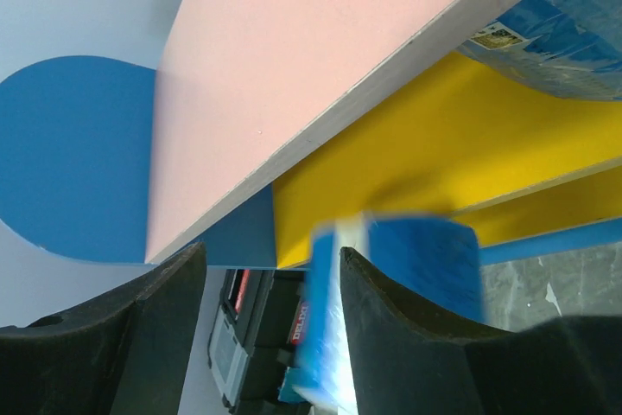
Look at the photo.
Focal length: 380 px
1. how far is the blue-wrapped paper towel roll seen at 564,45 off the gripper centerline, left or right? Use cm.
right by 9.5 cm
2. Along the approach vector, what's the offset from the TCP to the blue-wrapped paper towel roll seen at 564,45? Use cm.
3.4 cm
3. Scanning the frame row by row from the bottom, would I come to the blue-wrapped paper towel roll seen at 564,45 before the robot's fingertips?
no
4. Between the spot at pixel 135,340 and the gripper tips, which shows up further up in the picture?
the gripper tips
